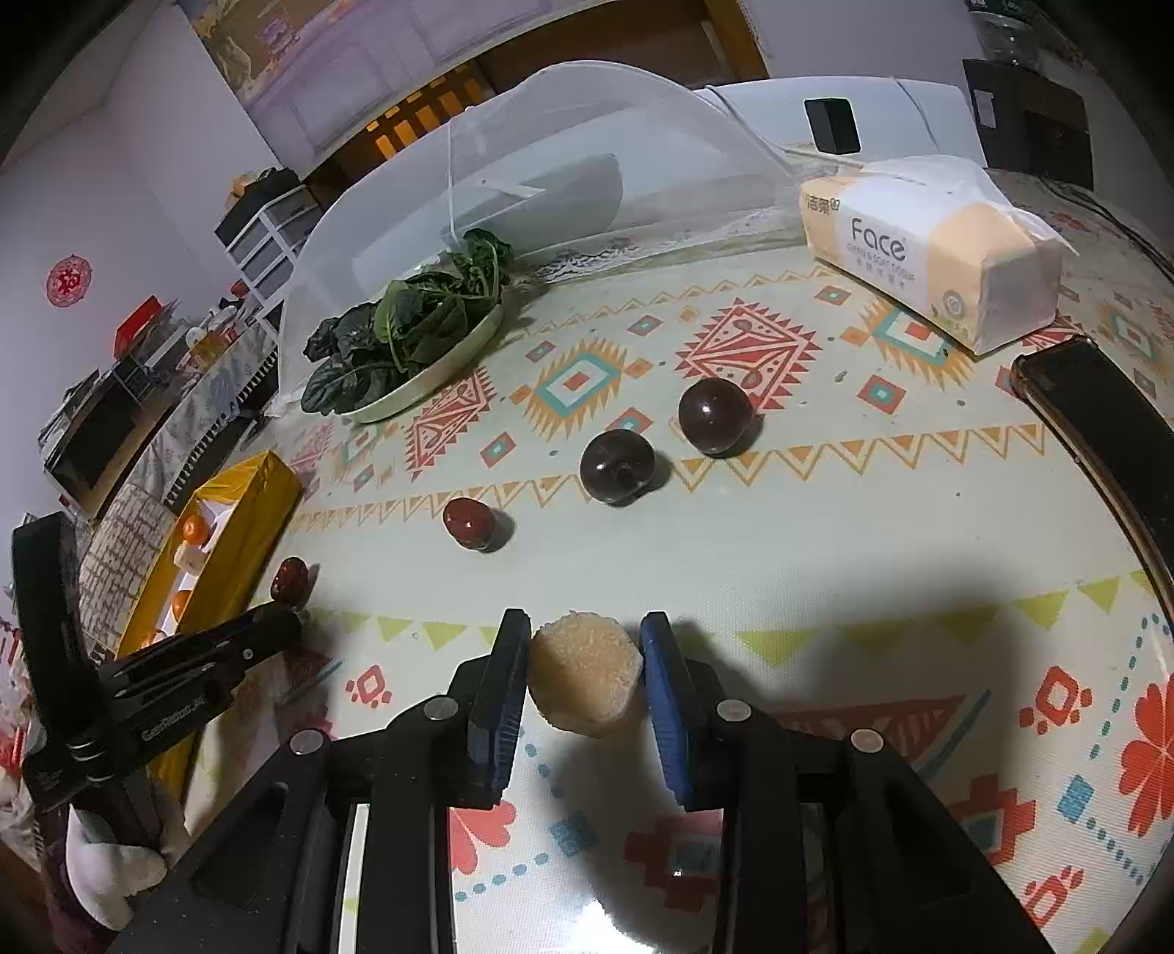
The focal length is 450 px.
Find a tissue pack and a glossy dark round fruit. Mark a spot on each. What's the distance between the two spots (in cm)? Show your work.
Tissue pack: at (902, 210), depth ≈ 13.5 cm
Glossy dark round fruit: at (617, 465), depth ≈ 15.9 cm
Difference in the image plane ≈ 18.5 cm
Depth difference = 15.9 - 13.5 = 2.4 cm
Straight-line distance = √(difference in the image plane² + depth difference²) = √(18.5² + 2.4²) = 18.7 cm
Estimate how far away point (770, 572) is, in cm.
13.1
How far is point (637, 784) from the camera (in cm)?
10.7
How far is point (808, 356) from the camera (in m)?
0.181
